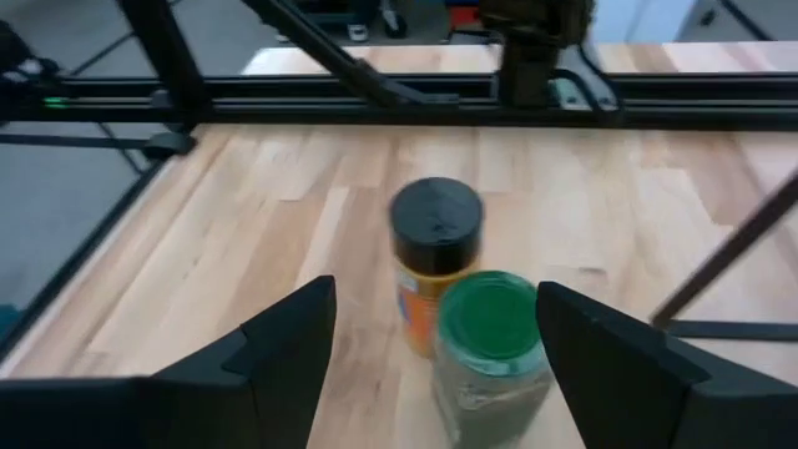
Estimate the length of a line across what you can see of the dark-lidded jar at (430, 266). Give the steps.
Physical span: about 3.9 cm
Endpoints: (396, 270), (478, 261)
Span in pixels = sqrt((478 - 396)^2 + (270 - 261)^2) = 82 px
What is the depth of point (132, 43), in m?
2.467
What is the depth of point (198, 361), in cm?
6.2
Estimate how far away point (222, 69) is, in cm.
215.1
